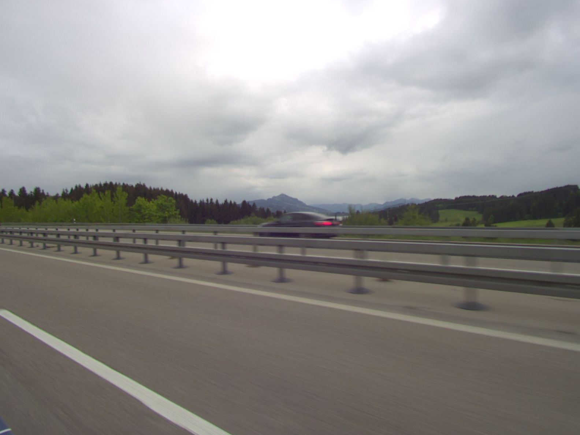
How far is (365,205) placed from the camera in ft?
93.6

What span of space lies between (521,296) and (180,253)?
320 inches

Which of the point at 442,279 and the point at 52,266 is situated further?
the point at 52,266

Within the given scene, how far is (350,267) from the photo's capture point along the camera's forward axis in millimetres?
7215

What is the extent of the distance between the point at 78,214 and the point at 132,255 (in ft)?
185

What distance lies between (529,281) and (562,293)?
0.39 metres

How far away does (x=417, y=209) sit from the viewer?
28.8m

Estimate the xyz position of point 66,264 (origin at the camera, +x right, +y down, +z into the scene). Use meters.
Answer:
(-7.50, 1.54, 11.73)

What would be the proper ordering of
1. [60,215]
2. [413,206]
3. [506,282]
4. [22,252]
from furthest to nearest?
[60,215], [413,206], [22,252], [506,282]

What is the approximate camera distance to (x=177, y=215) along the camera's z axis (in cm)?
5414

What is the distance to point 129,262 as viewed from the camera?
12.4m

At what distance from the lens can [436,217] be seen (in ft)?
96.9

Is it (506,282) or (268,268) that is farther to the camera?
(268,268)

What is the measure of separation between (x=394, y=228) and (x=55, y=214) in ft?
254

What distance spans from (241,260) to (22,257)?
1126 centimetres

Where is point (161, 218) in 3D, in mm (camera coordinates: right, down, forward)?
(-19042, 88, 52832)

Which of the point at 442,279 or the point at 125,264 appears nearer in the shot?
the point at 442,279

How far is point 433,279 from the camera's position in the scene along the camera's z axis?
6.22 m

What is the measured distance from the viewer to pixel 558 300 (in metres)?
6.21

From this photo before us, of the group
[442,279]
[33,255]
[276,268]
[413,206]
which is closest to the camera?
[442,279]

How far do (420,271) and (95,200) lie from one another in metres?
61.4

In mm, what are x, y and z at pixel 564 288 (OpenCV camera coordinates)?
(3662, 921, 5182)

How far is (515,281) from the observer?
5533 millimetres
